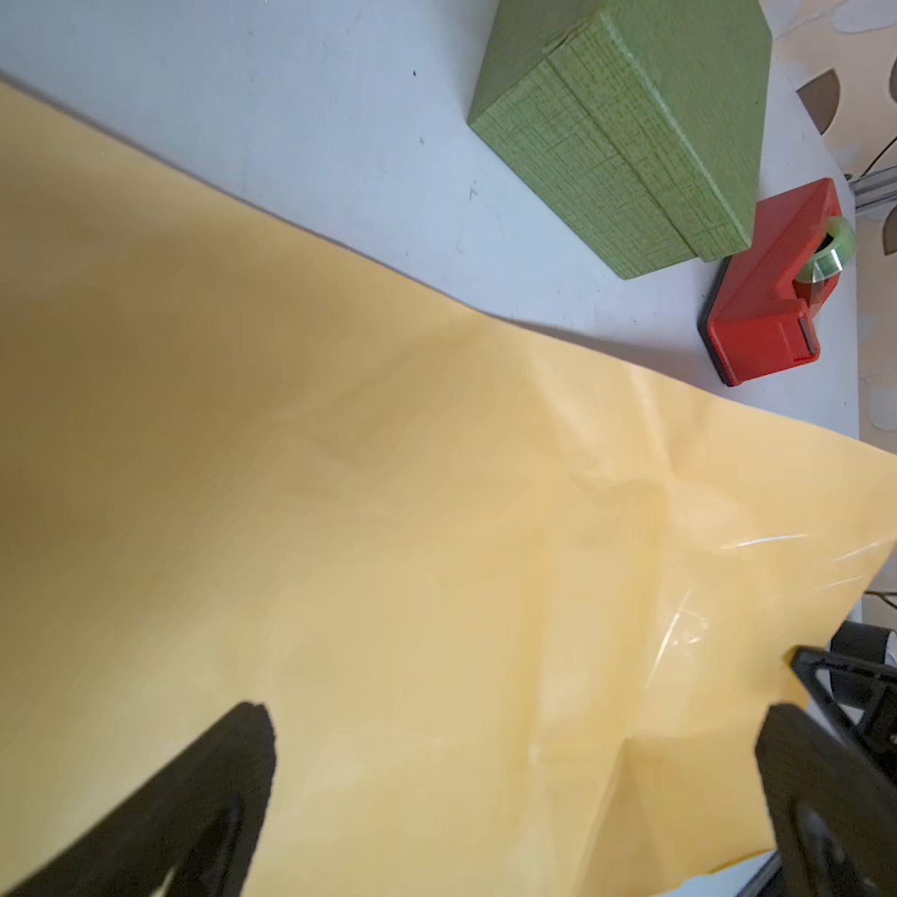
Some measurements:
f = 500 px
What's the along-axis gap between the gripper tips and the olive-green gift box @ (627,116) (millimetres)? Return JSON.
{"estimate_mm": 171}

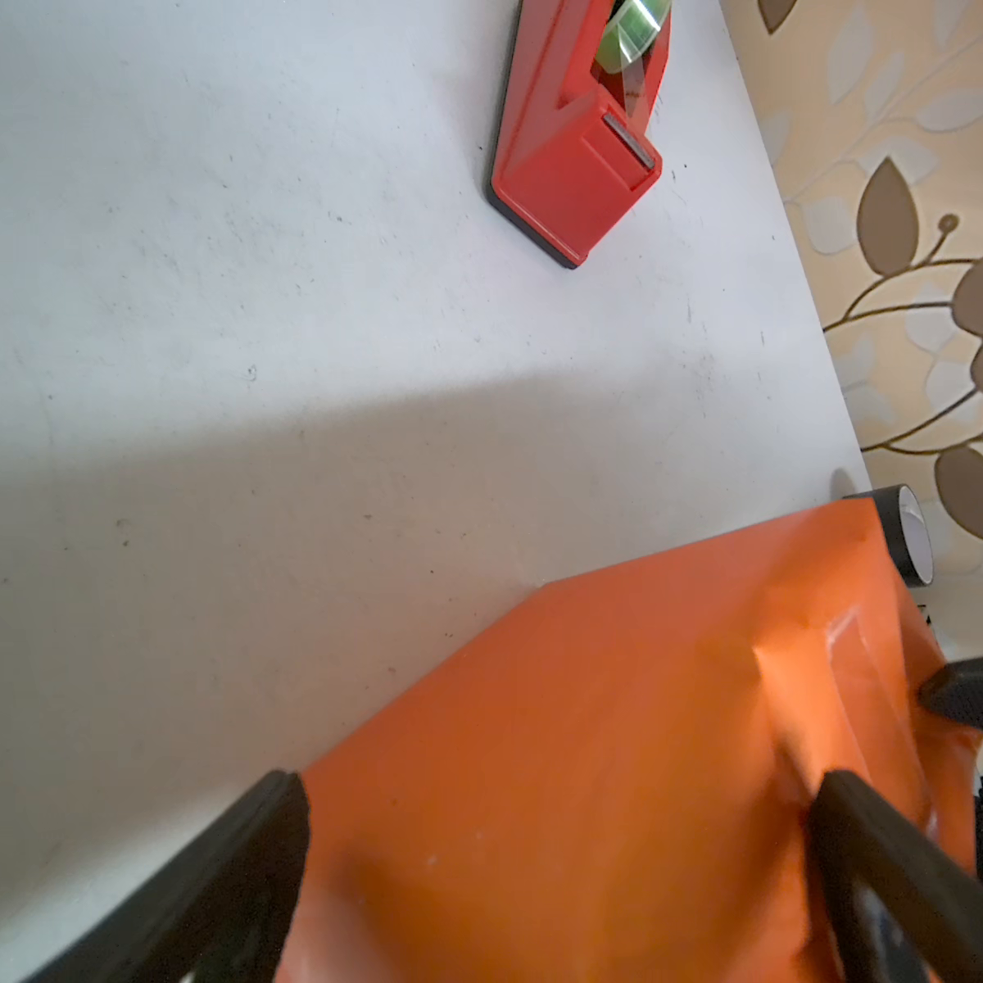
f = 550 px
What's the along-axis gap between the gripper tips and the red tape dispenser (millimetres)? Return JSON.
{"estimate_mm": 209}

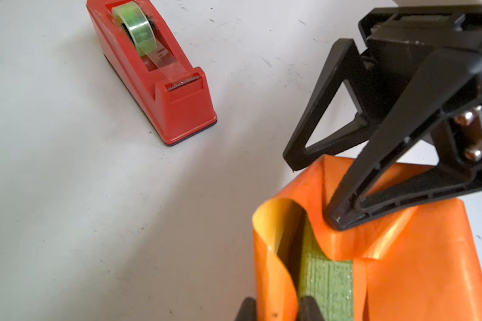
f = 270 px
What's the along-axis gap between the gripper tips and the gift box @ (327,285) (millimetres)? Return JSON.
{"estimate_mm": 21}

